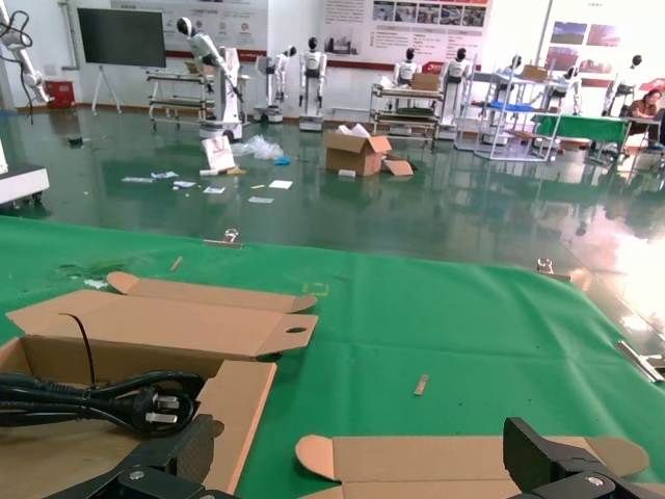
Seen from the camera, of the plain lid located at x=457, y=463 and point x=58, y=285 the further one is point x=58, y=285.
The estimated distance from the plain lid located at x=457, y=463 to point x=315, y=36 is 6.23 m.
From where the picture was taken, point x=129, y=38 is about 5.70 m away.
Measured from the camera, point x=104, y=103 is 6.07 m away.
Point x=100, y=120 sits 5.70 m from the camera.
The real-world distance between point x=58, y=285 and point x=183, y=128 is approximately 5.66 m.
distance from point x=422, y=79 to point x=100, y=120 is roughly 4.50 m
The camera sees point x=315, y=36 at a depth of 5.68 m.
